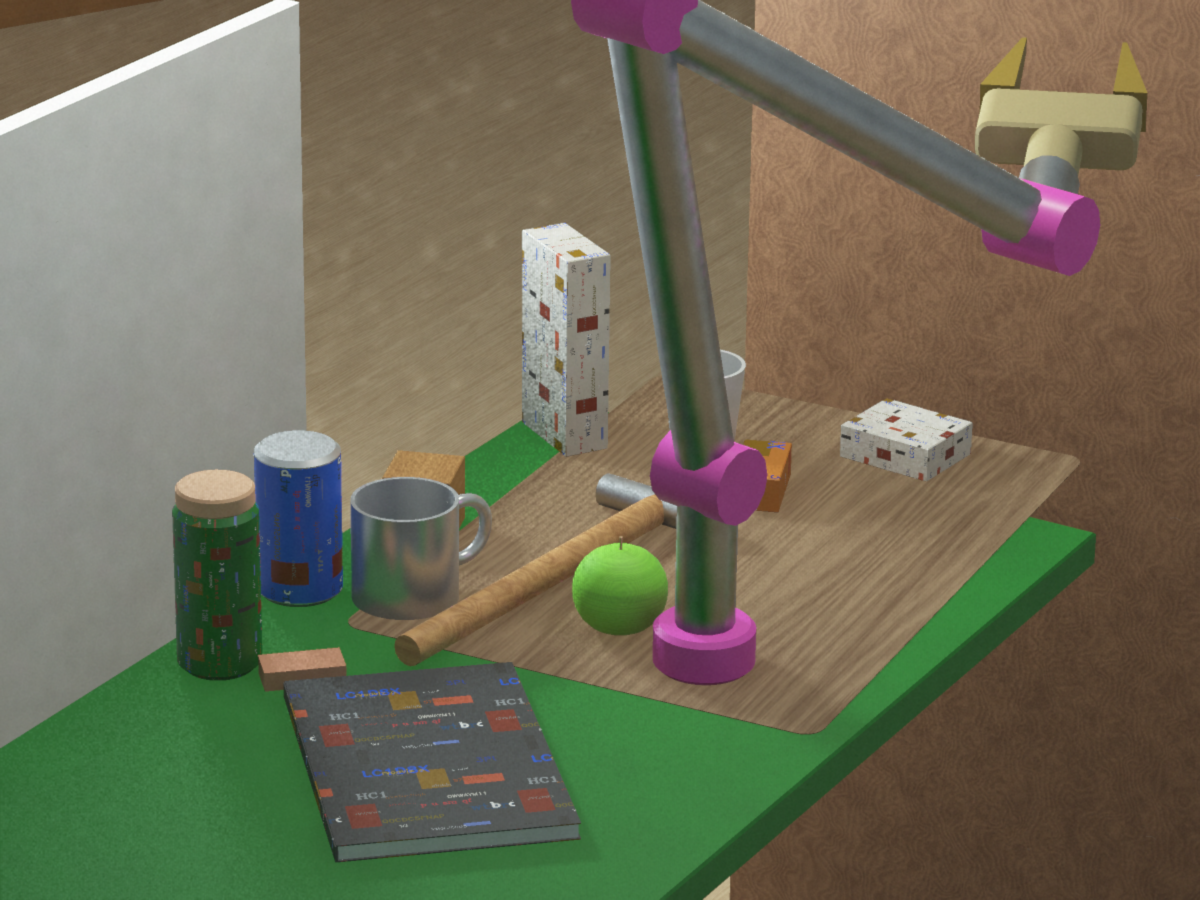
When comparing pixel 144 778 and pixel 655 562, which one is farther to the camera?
pixel 655 562

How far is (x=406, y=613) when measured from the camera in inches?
122.13

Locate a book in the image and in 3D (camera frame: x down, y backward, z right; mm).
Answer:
(428, 762), at (219, -2870, -120)

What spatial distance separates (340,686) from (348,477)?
217.1 cm

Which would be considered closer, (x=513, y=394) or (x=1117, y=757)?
(x=1117, y=757)

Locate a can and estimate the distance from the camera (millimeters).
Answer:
(299, 517), 3089 millimeters

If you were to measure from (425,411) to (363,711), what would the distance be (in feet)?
7.893

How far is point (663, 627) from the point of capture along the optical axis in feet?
9.907

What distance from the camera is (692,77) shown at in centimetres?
659.2

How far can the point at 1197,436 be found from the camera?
360.3 cm

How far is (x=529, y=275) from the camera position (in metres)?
3.387

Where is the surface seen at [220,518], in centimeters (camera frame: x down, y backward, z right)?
(4.9, -295.5, -27.4)

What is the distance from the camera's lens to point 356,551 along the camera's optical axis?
122.23 inches

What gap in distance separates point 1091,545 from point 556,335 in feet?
1.543

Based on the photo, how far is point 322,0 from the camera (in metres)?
6.942

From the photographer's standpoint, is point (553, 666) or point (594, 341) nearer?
point (553, 666)

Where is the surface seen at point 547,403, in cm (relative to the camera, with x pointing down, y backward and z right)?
(-3.9, -340.0, -4.4)

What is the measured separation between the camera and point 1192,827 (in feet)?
12.293

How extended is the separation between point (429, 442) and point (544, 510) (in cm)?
196.0
